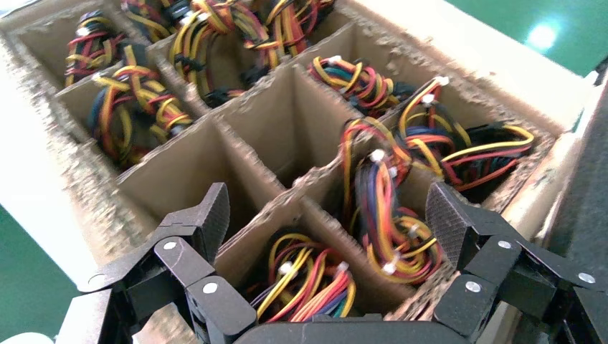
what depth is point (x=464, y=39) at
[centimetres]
Estimated at 26.3 centimetres.
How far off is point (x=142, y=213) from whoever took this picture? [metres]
Roughly 0.221 metres.
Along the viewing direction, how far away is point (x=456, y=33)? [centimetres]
I'd say 26.7 centimetres.
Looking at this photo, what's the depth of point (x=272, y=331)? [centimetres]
About 6.6 centimetres.
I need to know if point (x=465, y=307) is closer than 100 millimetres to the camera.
yep
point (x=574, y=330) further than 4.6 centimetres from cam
yep
